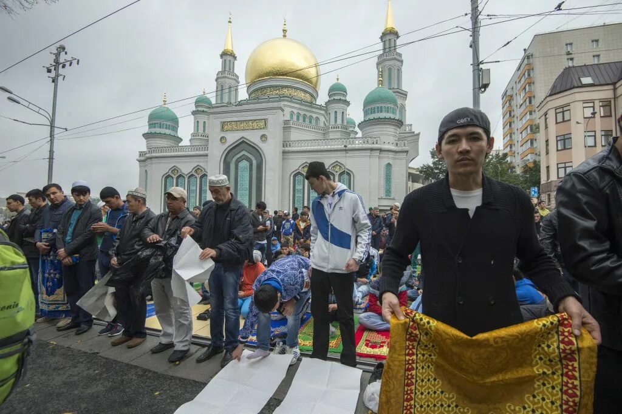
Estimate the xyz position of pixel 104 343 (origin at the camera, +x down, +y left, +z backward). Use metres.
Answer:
(1.62, 2.45, -3.73)

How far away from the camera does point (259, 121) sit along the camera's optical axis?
23.1 meters

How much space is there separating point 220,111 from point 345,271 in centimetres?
2352

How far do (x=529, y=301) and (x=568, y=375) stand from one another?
2453 millimetres

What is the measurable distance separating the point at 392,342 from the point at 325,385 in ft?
4.78

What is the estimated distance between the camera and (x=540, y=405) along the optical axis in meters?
1.27

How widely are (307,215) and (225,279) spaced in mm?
5254

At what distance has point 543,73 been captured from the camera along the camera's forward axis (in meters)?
33.2

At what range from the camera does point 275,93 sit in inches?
1095

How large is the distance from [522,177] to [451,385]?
33.4m

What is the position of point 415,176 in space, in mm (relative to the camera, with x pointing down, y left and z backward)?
(-4549, -15450, -46594)

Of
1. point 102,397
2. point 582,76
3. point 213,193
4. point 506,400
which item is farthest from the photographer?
point 582,76

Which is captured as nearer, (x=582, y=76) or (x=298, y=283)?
(x=298, y=283)

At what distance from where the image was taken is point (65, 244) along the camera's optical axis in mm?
4203

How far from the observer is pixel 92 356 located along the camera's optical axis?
11.2 feet

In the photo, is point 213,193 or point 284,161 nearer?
point 213,193

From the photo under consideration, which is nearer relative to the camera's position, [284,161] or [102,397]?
[102,397]

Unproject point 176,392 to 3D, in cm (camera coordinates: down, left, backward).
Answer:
(157, 114, -266)

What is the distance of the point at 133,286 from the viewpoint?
3.48 m

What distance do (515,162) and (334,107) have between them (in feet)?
97.2

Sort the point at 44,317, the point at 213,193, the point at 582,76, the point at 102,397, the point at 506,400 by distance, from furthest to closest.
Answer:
the point at 582,76, the point at 44,317, the point at 213,193, the point at 102,397, the point at 506,400

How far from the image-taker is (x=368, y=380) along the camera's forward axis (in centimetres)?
272

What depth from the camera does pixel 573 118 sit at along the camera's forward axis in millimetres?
21797
